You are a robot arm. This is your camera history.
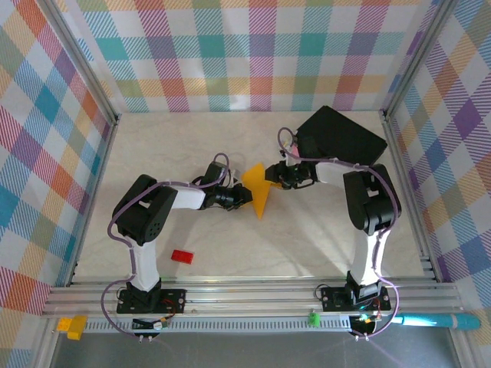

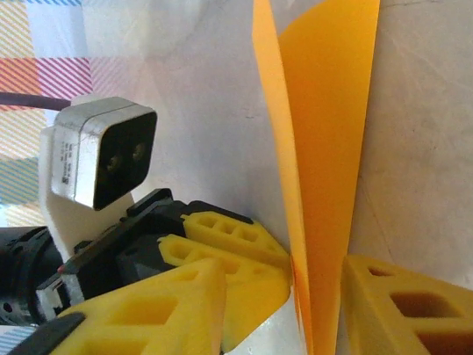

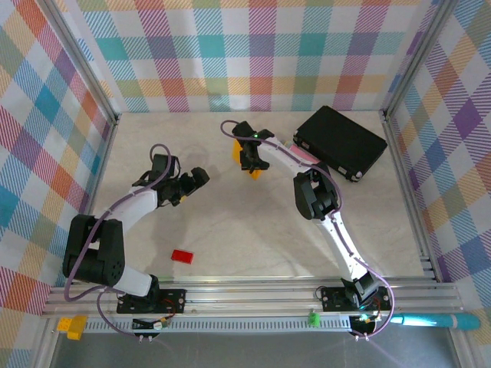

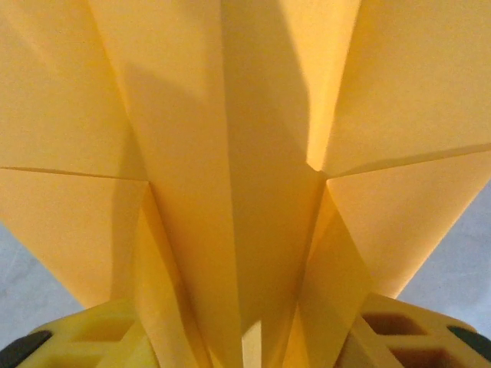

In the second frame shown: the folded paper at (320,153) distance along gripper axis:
0.056 metres
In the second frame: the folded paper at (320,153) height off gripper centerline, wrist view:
Up 0.008 metres
